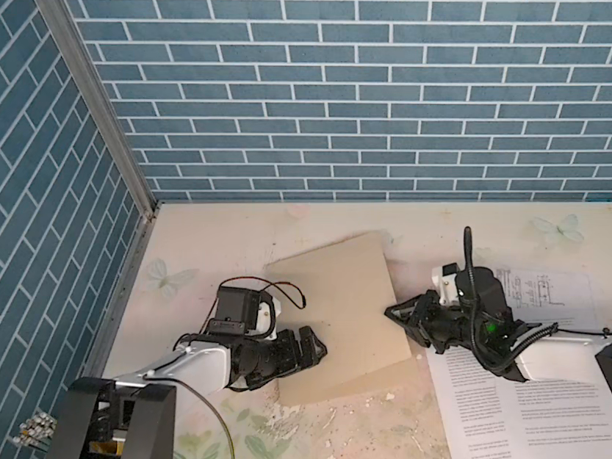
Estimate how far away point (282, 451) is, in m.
0.879
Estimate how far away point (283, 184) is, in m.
1.251
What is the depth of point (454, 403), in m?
0.935
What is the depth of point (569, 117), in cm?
110.5
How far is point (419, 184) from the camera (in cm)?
125.1
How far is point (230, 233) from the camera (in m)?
1.199
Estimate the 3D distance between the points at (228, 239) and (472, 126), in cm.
57.4
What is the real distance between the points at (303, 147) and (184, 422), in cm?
59.2
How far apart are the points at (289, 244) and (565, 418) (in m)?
0.641
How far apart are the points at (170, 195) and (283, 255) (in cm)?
35.5
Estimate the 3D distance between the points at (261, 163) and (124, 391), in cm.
75.9
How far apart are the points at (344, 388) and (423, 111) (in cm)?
56.4
